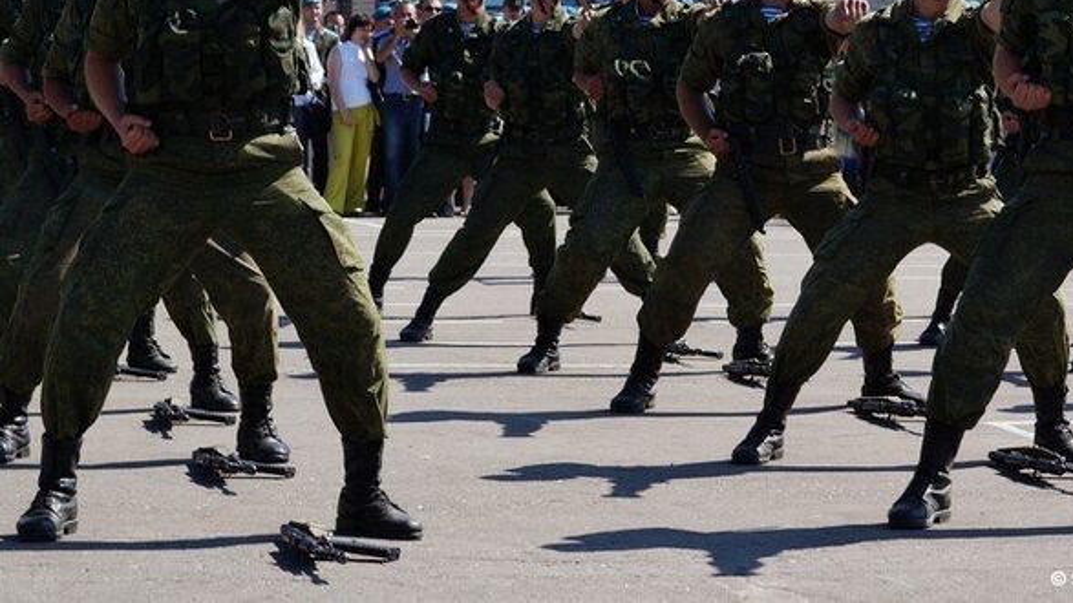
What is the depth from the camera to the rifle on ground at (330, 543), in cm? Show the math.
Opposite edges: (279, 529), (398, 559)
Real span parallel to the image plane ≈ 37.1 cm
Apparent span = √((398 − 279)² + (559 − 529)²) = 123 px
Focal length ≈ 2480 px
Depth = focal length × real span / apparent span = 2480 × 37.1 / 123 = 748.0 cm
